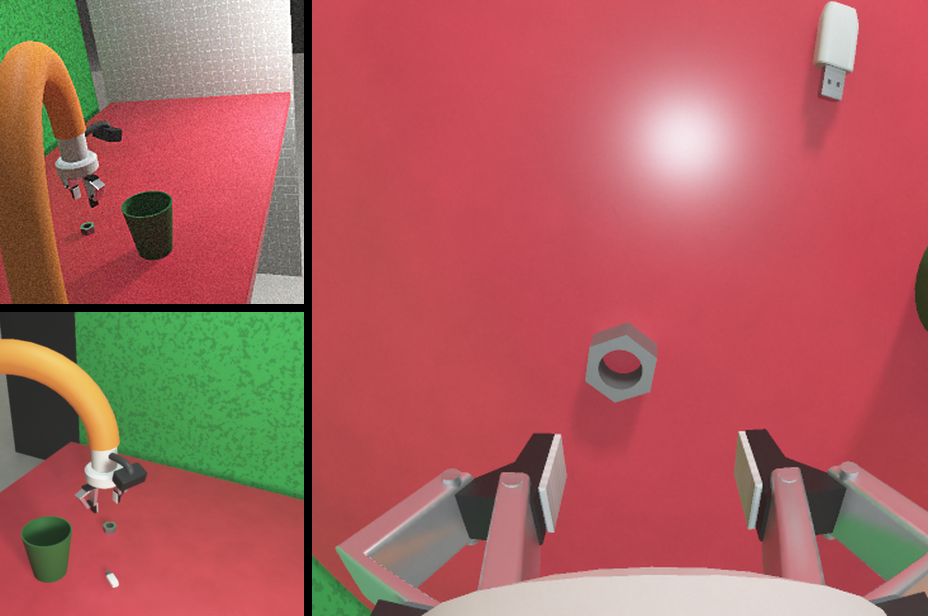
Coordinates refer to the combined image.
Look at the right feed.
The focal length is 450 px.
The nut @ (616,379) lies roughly 66 mm from the fingertips.
